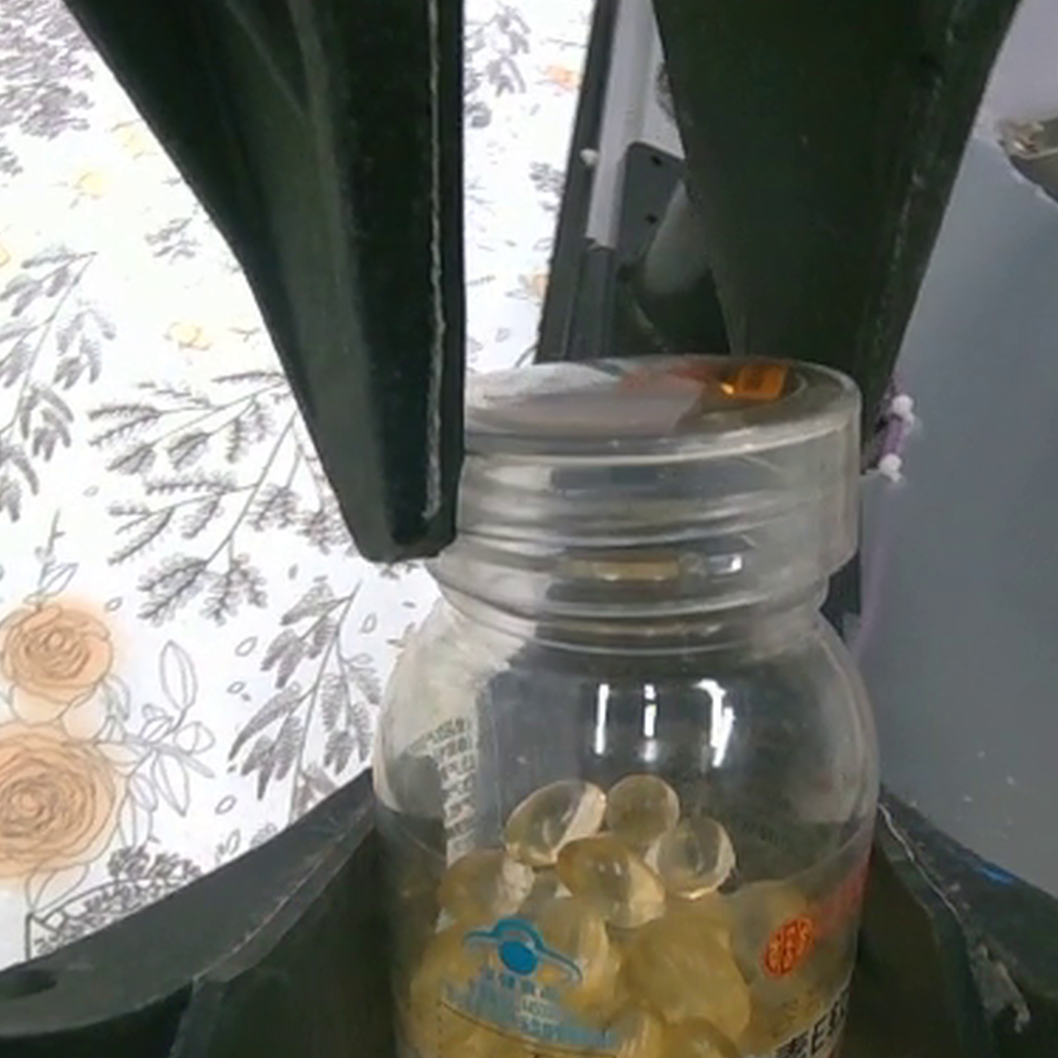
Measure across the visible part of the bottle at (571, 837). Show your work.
True span ≈ 4.6 cm
Opposite edges: (386, 837), (869, 837)
Span in pixels = 869 - 386 = 483 px
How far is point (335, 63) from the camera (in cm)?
6.7
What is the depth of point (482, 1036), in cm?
10.2
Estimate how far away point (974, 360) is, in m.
0.535
